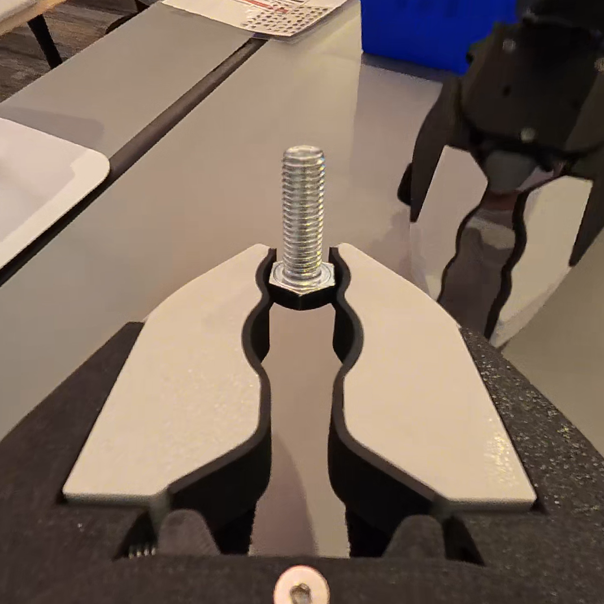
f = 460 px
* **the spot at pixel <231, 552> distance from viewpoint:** 0.21 metres
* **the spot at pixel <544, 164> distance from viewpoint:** 0.21 metres
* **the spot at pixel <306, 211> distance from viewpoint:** 0.10 metres
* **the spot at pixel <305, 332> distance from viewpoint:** 0.28 metres
